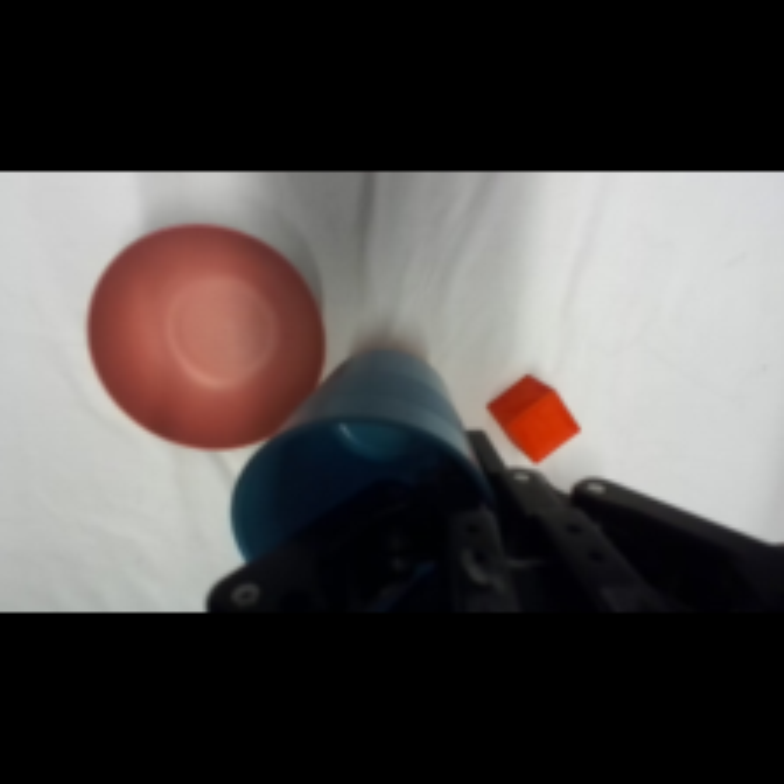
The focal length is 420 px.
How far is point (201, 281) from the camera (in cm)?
36.1
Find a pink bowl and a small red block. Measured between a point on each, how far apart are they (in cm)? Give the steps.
Pink bowl: at (201, 337), depth ≈ 37.5 cm
Small red block: at (533, 411), depth ≈ 39.7 cm
Offset in the image plane ≈ 30.9 cm
Depth offset = 39.7 − 37.5 = 2.2 cm
Total distance = √(offset in the image plane² + depth offset²) = √(30.9² + 2.2²) = 31.0 cm
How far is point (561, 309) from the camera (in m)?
0.427
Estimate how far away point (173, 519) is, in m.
0.426
